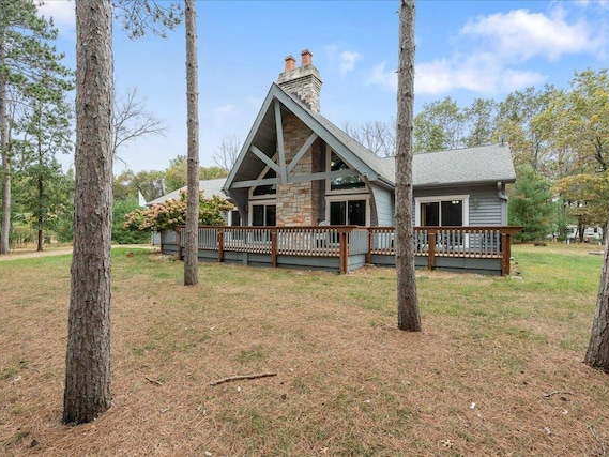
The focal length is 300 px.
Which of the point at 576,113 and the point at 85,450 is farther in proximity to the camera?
the point at 576,113

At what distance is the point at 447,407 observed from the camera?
2.13 metres

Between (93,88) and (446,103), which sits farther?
(446,103)

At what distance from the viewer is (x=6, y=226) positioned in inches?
599

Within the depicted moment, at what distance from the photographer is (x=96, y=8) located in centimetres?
208

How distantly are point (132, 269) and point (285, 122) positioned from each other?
298 inches

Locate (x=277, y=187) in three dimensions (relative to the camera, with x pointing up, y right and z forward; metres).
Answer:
(1.66, -1.08, 12.20)

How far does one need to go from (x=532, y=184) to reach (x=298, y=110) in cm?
1775

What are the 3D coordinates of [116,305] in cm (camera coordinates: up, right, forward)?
(-127, -309, 499)

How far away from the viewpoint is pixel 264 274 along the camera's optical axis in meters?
8.00

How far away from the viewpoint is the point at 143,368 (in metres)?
2.85

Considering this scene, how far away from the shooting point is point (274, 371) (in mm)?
2716

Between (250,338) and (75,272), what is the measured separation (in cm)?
199

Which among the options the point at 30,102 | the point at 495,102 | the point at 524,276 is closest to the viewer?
the point at 524,276

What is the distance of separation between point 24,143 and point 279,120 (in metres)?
12.6

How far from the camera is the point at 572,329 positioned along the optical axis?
363 cm

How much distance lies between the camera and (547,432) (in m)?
1.86

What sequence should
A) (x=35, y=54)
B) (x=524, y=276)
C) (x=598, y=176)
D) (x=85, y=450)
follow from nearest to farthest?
1. (x=85, y=450)
2. (x=524, y=276)
3. (x=35, y=54)
4. (x=598, y=176)

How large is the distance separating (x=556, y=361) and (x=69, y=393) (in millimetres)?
4095

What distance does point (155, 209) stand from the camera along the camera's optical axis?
462 inches

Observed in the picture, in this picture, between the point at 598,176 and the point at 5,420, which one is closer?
the point at 5,420

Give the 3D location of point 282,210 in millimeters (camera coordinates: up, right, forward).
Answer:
(740, -892, 12077)

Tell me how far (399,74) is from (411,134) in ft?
2.34
